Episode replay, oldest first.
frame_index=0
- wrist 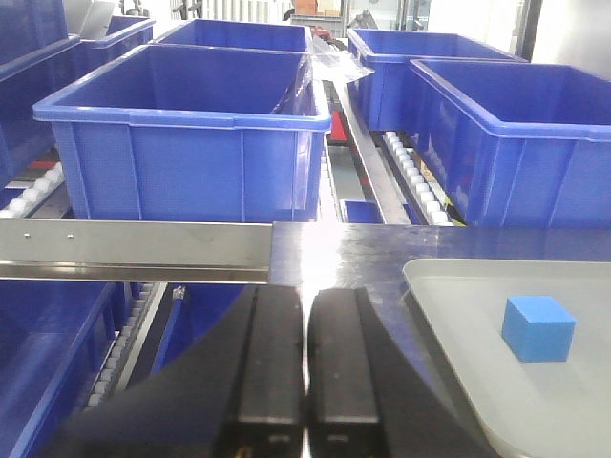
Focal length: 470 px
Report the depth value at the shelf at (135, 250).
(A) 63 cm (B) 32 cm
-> A
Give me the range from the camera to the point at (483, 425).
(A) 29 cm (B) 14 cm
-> A
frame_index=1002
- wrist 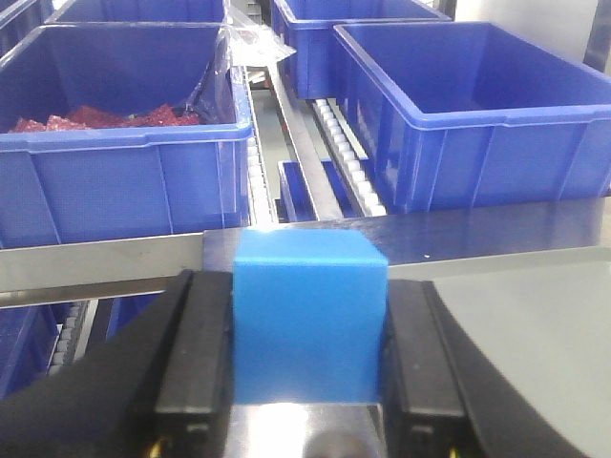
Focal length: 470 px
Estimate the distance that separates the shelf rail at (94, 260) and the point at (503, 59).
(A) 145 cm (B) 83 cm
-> B
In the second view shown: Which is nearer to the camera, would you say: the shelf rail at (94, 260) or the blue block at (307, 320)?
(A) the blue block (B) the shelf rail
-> A
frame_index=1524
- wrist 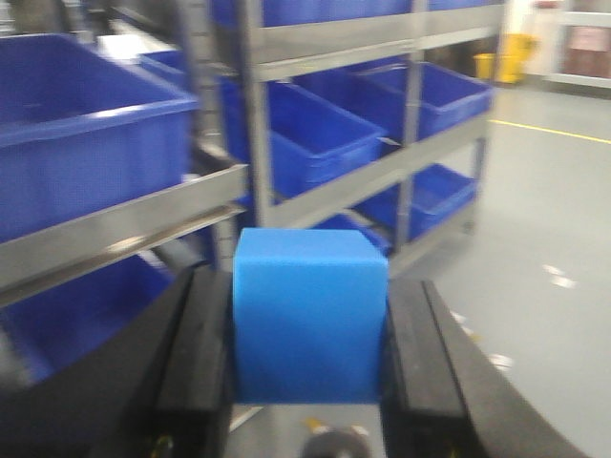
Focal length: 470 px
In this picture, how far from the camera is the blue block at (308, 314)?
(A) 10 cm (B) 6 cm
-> A
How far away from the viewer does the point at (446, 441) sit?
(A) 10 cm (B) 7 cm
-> B
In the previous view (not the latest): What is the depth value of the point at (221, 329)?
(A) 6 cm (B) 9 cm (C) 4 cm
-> B
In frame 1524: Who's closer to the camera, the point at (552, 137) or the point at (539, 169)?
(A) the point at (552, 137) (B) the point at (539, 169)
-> B
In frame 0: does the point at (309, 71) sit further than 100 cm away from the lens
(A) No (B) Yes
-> A
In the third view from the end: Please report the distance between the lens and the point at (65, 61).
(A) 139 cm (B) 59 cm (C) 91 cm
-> C
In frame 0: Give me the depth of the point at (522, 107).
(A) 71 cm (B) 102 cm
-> B
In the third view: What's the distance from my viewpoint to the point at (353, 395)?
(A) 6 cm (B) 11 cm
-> B
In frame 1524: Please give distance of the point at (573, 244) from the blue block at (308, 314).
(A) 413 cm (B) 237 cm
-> B
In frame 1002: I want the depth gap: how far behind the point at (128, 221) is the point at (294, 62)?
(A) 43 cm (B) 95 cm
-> A
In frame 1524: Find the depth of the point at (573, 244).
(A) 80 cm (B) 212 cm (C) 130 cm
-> B
